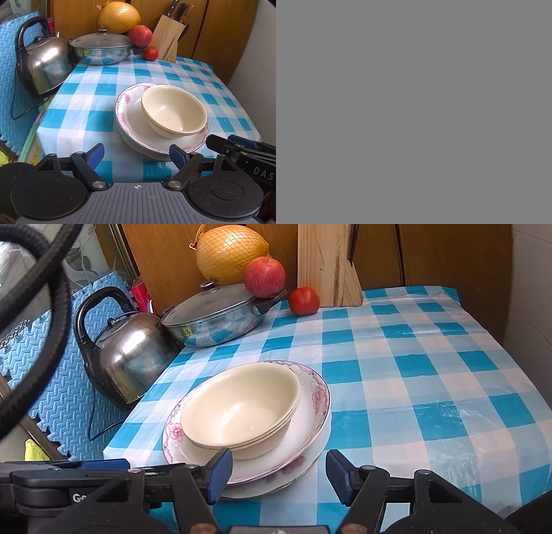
Is it the case that the tomato at (x=150, y=53) is closer to the camera than the lidded steel pan at (x=101, y=49)? (Y/N)

N

Depth of the netted yellow pomelo at (x=119, y=16) from the viewer? Give it in cm.

35.4 cm

Check whether the distance from the camera to the steel kettle at (x=44, y=63) is below 10 cm. (Y/N)

N

Find the depth of the spot at (x=235, y=168). Give it in cm.

6.5 cm

Let me know how far beyond the spot at (x=152, y=122) the wooden knife block at (x=166, y=43) sits along the viewing direction. Give it in cm.

31.1 cm

Depth of the spot at (x=90, y=28) from the viewer? Give it in cm.

49.0 cm

What's the camera's distance to the bench at (x=107, y=89)? Give it in cm.

33.0 cm

